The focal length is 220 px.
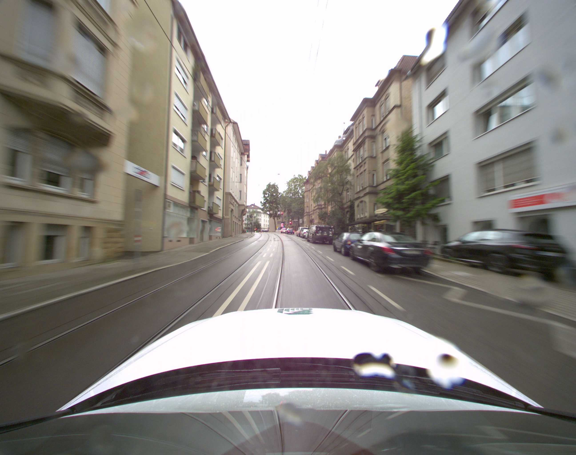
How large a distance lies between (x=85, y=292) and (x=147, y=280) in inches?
53.9

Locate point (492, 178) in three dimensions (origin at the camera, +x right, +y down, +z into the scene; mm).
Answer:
(10417, -2444, 11217)

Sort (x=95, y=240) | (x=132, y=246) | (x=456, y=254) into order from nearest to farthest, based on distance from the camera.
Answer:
(x=95, y=240)
(x=456, y=254)
(x=132, y=246)

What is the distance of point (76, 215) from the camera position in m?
8.23

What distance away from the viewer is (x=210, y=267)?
850cm

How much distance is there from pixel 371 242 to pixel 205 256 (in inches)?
352

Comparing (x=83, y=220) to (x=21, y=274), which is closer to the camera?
(x=21, y=274)

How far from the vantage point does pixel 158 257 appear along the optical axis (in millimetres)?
11478

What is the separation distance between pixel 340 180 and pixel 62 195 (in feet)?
96.6

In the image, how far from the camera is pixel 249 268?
8095 mm

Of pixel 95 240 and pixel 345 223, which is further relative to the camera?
pixel 345 223

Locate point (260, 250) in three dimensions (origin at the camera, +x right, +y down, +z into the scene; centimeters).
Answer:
(-210, 161, 1419)

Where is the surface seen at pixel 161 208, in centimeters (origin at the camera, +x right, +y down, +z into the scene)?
(-833, -112, 1378)

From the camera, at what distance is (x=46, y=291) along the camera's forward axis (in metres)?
5.28

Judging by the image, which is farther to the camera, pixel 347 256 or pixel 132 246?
pixel 132 246

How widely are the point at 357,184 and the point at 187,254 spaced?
22.3 m

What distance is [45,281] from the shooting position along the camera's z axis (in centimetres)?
615

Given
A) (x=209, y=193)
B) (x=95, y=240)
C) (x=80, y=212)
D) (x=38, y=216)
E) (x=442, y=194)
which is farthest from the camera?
(x=209, y=193)

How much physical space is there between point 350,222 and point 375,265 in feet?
78.9

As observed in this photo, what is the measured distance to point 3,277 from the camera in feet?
20.1

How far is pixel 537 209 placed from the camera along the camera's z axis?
8.92 m

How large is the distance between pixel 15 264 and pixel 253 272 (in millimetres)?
7211

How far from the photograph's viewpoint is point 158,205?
13.8m
